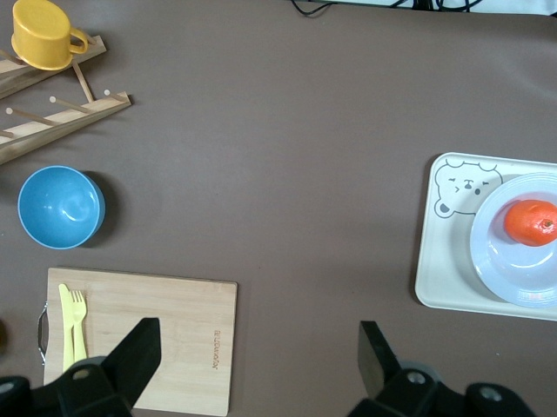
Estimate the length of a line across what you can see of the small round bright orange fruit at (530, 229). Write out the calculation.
Real size ~ 7.3 cm
Edge pixels: (530, 200), (530, 245)
Apparent size = 245 - 200 = 45 px
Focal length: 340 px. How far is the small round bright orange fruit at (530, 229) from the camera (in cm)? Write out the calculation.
Depth = focal length * real size / apparent size = 340 * 7.3 / 45 = 55.2 cm
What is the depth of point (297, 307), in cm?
59.2
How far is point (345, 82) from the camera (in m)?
0.574
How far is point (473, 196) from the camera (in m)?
0.574
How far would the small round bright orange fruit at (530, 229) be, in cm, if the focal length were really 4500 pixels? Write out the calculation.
Depth = focal length * real size / apparent size = 4500 * 7.3 / 45 = 730.0 cm
